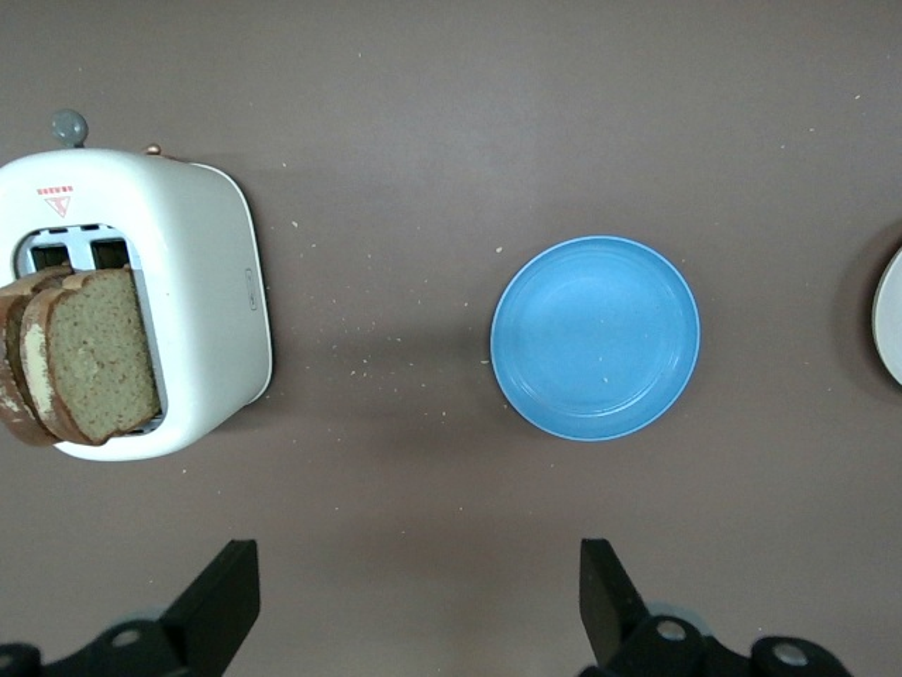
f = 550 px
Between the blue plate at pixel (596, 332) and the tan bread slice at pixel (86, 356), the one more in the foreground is the tan bread slice.
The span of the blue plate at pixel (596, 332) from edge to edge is 200 millimetres.
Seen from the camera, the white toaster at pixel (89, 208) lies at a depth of 361 millimetres.
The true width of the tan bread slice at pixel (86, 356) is 78 millimetres.
